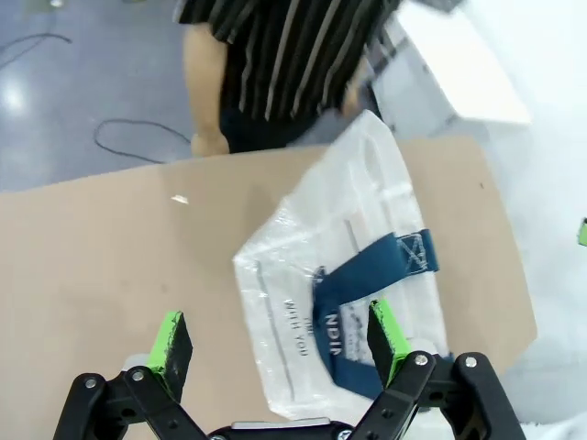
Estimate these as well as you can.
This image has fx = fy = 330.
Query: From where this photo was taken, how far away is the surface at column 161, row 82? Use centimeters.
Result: It's 157.9 cm away.
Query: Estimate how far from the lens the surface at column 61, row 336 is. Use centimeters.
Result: 35.6 cm.
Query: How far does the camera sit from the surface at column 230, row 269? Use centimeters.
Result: It's 47.6 cm away.
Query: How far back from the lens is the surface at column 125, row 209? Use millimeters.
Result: About 441 mm from the camera.
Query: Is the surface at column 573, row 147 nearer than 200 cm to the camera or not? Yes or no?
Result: yes
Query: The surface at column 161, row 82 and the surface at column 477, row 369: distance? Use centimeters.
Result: Somewhere around 191.4 cm.
